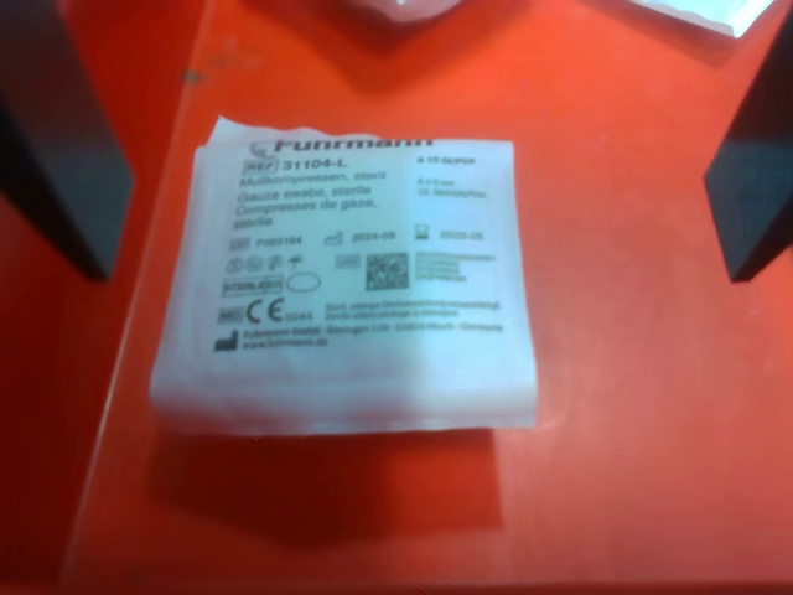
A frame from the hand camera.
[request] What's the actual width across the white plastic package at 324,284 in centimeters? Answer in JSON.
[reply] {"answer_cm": 6.9}
